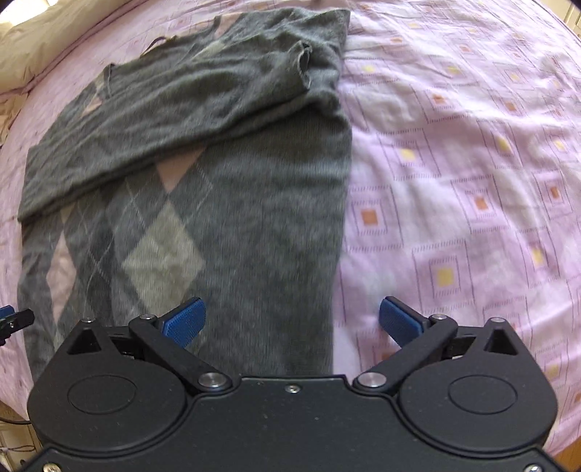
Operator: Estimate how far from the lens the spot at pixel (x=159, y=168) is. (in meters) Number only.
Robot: 0.184
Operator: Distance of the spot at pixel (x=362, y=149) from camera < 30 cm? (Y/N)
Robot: Y.
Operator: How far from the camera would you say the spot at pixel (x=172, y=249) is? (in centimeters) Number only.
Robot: 16.3
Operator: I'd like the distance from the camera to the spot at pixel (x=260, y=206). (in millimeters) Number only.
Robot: 158
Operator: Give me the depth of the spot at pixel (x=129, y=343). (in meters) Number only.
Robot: 0.077
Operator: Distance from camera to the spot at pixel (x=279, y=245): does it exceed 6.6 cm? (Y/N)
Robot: Y.
